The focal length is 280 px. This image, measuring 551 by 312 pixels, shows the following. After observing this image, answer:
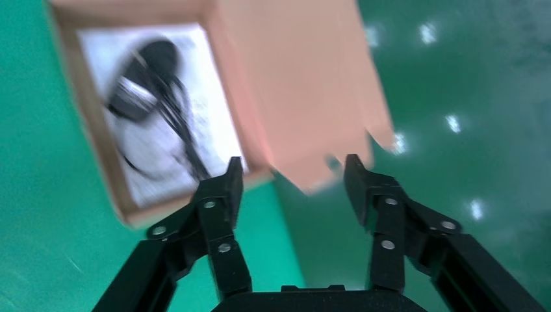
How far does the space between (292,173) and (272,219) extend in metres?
0.09

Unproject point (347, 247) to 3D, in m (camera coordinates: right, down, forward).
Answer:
(0.125, 0.159, 0.505)

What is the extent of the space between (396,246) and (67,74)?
0.37m

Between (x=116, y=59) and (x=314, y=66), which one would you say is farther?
(x=314, y=66)

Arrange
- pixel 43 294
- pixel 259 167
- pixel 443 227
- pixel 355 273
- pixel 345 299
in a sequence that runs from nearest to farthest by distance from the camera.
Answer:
pixel 345 299 < pixel 443 227 < pixel 43 294 < pixel 259 167 < pixel 355 273

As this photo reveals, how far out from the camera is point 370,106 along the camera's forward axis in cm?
47.5

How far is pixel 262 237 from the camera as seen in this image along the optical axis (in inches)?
16.56

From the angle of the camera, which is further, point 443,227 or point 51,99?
point 51,99

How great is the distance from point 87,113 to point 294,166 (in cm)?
26.0

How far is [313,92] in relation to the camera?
1.380 ft

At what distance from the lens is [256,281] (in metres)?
0.41

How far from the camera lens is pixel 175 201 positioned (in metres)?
0.34

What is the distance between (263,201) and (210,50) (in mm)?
234

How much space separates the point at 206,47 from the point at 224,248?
0.38m

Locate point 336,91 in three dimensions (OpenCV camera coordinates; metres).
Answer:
(0.092, -0.105, 0.441)

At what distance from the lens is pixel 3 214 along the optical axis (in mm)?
278

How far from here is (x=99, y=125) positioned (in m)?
0.33

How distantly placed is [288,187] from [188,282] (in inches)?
7.74

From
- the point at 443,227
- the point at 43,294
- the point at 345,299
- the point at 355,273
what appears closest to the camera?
the point at 345,299

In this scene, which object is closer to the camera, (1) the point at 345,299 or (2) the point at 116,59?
(1) the point at 345,299

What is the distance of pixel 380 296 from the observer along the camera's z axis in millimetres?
69

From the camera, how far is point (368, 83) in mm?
477

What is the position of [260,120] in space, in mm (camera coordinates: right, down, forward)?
(-22, -51, 376)
